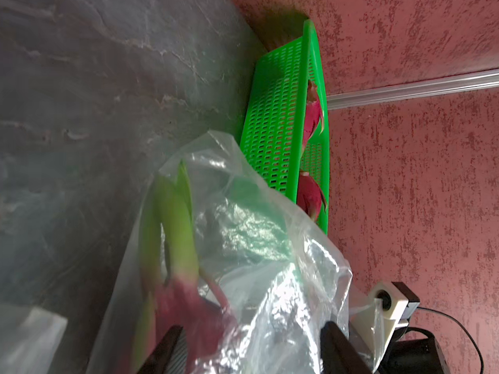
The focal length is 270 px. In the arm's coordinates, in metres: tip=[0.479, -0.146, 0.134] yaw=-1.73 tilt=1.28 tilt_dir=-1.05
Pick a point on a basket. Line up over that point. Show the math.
Basket: at (273, 126)
Spot straight below the gripper: (38, 305)
Gap right in the picture ≈ 0.214 m
Gap up in the picture ≈ 0.161 m
Picture right, in the arm's axes = (cos(yaw), sin(yaw)) = (cos(-1.73), sin(-1.73)) = (-0.159, -0.987)
Picture up, in the arm's axes = (-sin(yaw), cos(yaw)) = (0.987, -0.159)
Move = gap right × picture right + gap up × picture up = 0.214 × (-0.159, -0.987) + 0.161 × (0.987, -0.159) = (0.125, -0.237) m
New position = tip + move = (0.479, -0.146) + (0.125, -0.237) = (0.604, -0.383) m
Distance to move = √(0.125² + (-0.237)²) = 0.268 m
Lined up before moving (within 0.02 m)? 0.268 ≥ 0.02, so no
